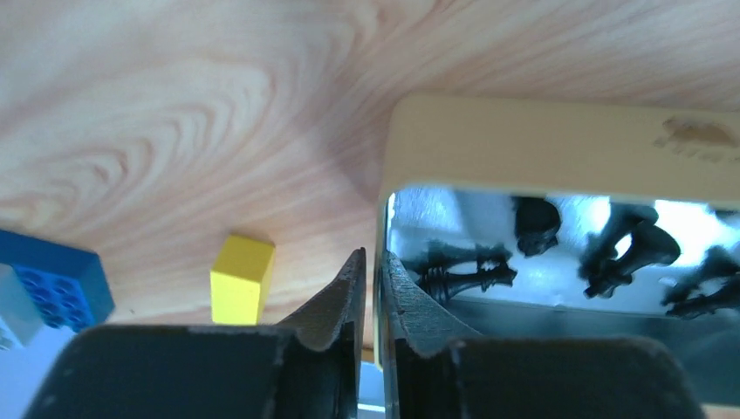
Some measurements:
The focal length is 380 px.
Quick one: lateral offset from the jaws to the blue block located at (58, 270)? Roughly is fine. left 7 in
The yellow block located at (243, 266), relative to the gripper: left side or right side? left
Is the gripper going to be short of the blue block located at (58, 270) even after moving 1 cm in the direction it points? yes
